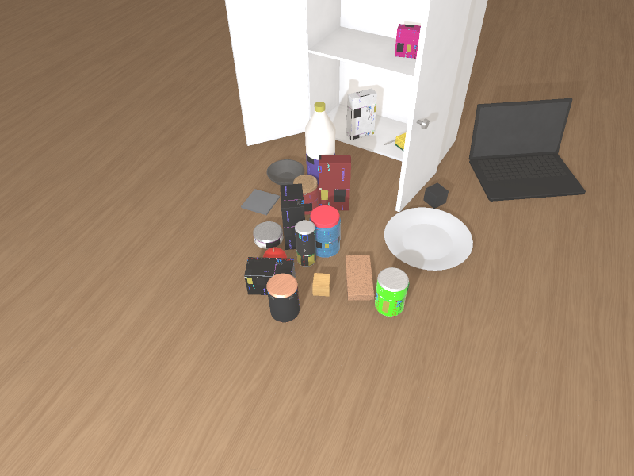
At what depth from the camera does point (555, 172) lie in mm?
1540

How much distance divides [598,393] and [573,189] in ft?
2.294

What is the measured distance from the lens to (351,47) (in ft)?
5.046

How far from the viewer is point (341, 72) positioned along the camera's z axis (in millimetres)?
1775

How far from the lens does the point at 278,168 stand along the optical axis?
1.578 m

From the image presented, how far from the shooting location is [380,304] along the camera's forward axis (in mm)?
1157

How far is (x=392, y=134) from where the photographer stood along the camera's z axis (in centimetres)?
171.7

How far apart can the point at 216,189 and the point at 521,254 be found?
95.0 centimetres

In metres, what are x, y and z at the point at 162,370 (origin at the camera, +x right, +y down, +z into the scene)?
(-0.359, 0.306, 1.087)

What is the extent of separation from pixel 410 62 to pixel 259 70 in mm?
479

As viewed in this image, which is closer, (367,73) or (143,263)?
(143,263)

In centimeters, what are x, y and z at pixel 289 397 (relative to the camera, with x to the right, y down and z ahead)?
(-6.0, 35.1, 103.5)

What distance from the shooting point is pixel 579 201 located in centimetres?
146.0

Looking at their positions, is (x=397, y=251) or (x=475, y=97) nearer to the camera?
(x=397, y=251)

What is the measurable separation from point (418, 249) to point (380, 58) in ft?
2.044

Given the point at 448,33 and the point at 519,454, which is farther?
the point at 448,33

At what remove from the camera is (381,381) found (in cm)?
105.7
